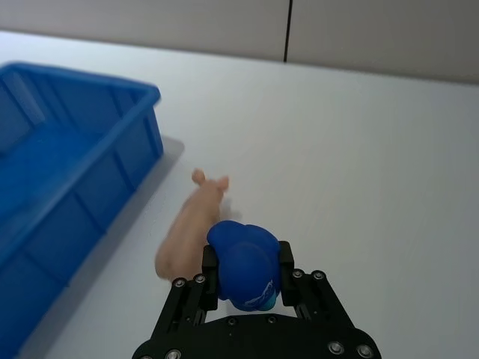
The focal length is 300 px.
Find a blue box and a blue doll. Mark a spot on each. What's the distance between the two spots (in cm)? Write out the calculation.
Blue box: pixel (80, 141), depth ≈ 32.0 cm
Blue doll: pixel (247, 250), depth ≈ 15.4 cm
Difference across the image ≈ 19.4 cm
Depth difference = 32.0 − 15.4 = 16.6 cm
Total distance = √(difference across the image² + depth difference²) = √(19.4² + 16.6²) = 25.5 cm
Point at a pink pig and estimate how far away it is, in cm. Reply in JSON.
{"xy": [178, 258], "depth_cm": 18.2}
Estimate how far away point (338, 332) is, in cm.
10.9
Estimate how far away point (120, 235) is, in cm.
24.8
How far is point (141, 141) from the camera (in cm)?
26.6
